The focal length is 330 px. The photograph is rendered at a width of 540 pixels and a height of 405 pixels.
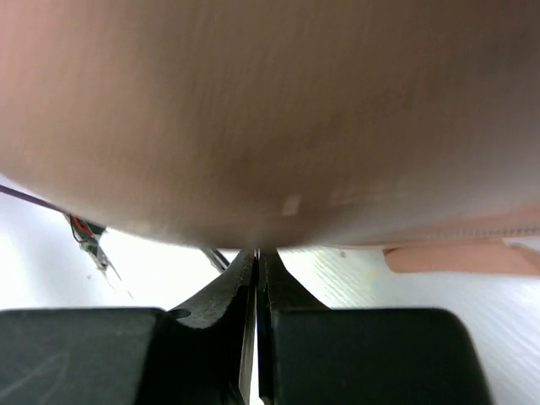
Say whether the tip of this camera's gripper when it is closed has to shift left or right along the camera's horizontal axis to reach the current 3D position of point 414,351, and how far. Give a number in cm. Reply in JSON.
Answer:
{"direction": "right", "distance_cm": 1.8}

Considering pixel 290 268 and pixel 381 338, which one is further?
pixel 290 268

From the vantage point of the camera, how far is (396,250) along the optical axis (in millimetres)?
207

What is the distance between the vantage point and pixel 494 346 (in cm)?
17.9

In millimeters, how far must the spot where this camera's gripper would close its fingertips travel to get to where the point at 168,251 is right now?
175

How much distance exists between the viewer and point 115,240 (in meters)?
0.34

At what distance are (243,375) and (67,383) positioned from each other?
2.10 inches

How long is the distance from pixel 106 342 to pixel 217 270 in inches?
9.69

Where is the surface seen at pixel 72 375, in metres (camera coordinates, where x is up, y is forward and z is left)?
(-0.015, 0.029, 0.018)

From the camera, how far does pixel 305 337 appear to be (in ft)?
0.10

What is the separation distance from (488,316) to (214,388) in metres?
0.19

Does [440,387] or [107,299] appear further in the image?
[107,299]

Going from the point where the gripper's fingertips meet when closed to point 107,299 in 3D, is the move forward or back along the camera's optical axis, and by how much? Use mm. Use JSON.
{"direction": "forward", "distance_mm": 172}

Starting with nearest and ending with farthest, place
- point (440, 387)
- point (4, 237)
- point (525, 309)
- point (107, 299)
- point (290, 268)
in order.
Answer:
point (440, 387) < point (525, 309) < point (290, 268) < point (107, 299) < point (4, 237)

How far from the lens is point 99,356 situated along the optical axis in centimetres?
3.0

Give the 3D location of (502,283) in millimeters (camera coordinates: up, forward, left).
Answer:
(-46, 184, -130)

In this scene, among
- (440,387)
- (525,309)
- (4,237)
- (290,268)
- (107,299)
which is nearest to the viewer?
(440,387)

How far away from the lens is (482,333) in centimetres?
18.3

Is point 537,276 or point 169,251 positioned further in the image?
point 169,251

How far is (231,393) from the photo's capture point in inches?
2.65

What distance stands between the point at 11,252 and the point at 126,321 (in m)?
0.50

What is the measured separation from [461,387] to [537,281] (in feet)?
0.65

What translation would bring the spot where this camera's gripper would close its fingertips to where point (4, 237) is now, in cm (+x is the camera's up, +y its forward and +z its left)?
(-2.7, 28.6, 34.8)

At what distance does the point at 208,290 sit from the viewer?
0.09 meters

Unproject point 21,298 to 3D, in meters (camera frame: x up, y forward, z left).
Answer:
(-0.114, 0.388, 0.296)

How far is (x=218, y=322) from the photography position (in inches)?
2.39

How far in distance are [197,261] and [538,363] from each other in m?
0.23
